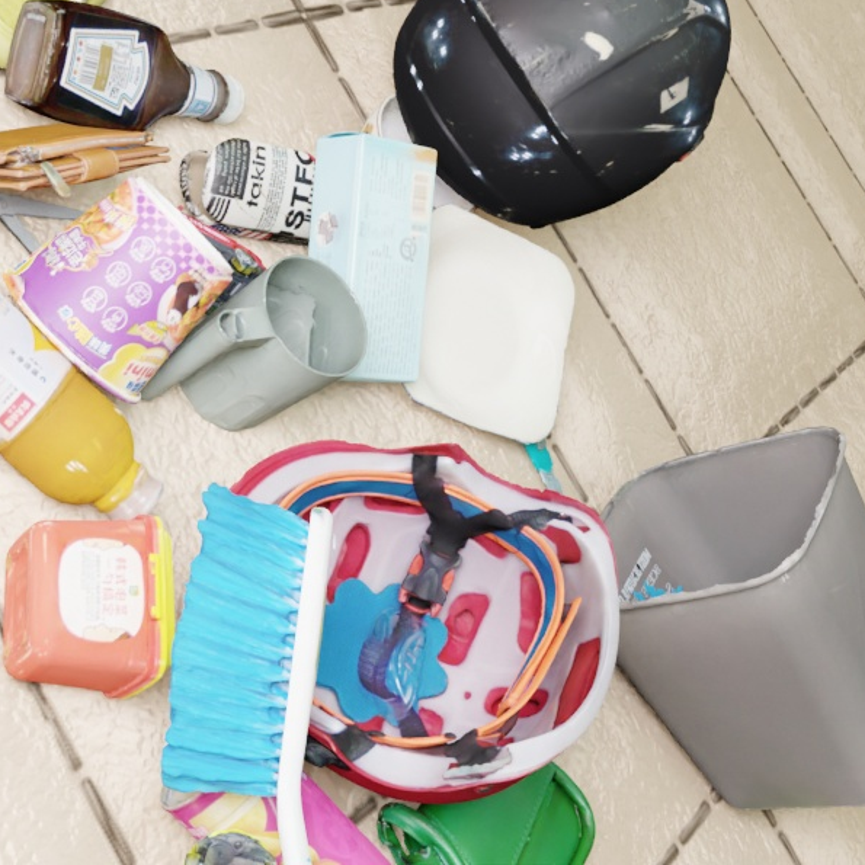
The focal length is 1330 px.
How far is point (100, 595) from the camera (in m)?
0.675
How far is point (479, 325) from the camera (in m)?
1.022
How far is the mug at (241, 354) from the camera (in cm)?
84.8
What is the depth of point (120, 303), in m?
0.733
